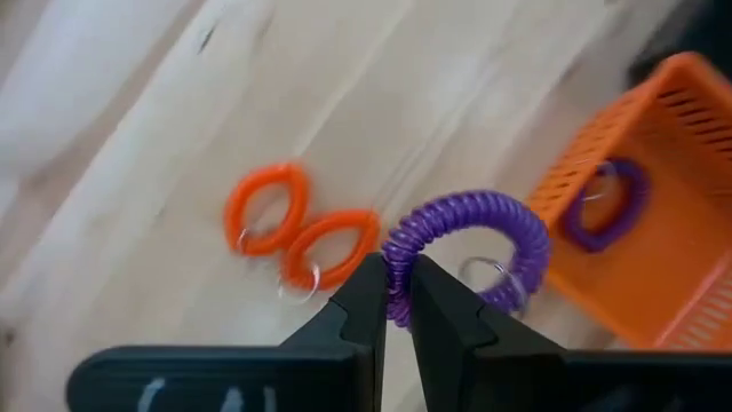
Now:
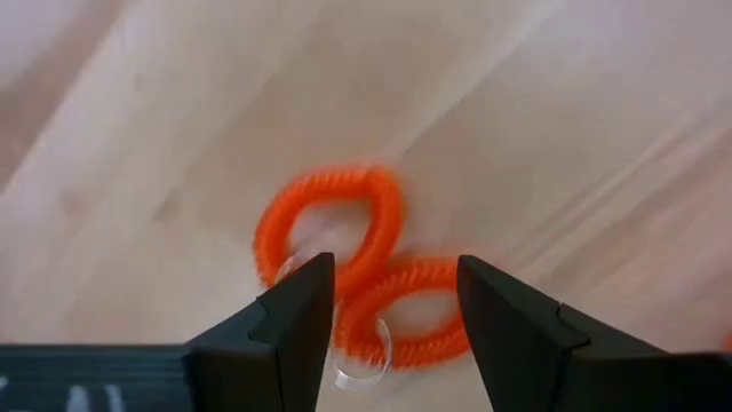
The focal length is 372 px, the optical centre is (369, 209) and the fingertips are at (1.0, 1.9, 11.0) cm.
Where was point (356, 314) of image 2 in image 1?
[291, 256]
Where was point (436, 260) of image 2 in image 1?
[334, 211]
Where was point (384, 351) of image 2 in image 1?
[314, 280]
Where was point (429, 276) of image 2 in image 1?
[331, 220]
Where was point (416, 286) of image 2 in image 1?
[325, 228]
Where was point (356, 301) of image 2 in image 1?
[289, 248]
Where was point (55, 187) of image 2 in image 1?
[86, 215]
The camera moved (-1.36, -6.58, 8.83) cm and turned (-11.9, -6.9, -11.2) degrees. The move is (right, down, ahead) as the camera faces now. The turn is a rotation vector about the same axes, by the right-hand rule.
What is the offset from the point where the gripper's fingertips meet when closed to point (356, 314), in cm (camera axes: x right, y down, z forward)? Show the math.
Match in image 1: (291, 256)
Lens distortion: small
Without the rotation = (291, 256) rotated by (11.9, 6.9, 11.2) degrees = (337, 167)
Shift in y = 167 - 314 = -147 px
Pixels from centre = 167 - 209 = -42 px
Depth = (focal length · move down - pixels from centre · move ahead) / shift = (372 · (-6.58) - (-42) · 8.83) / (-147) = (-2447.76 - (-370.86)) / (-147) = -2076.9 / (-147) = 14.1 cm
Right of the camera = (x - centre x) · depth / focal length = (356 - 369) · 14.1 / 372 = -0.5 cm
Down from the camera = (y - centre y) · depth / focal length = (314 - 209) · 14.1 / 372 = 4.0 cm
Offset = (right, down, depth) - fingertips = (-0.5, 4.0, 14.1) - (1.0, 1.9, 11.0) = (-1.5, 2.1, 3.1) cm
Would the fingertips close on that exact spot? no
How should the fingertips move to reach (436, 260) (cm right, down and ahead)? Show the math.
Match in image 1: (334, 211)
Lens distortion: small
Without the rotation = (334, 211) rotated by (11.9, 6.9, 11.2) degrees = (386, 131)
Shift in y = 131 - 260 = -129 px
Pixels from centre = 131 - 209 = -78 px
Depth = (focal length · move down - pixels from centre · move ahead) / shift = (372 · (-6.58) - (-78) · 8.83) / (-129) = (-2447.76 - (-688.74)) / (-129) = -1759.02 / (-129) = 13.6 cm
Right of the camera = (x - centre x) · depth / focal length = (436 - 369) · 13.6 / 372 = 2.4 cm
Down from the camera = (y - centre y) · depth / focal length = (260 - 209) · 13.6 / 372 = 1.9 cm
Offset = (right, down, depth) - fingertips = (2.4, 1.9, 13.6) - (1.0, 1.9, 11.0) = (1.4, 0.0, 2.6) cm
Would the fingertips close on that exact spot? no
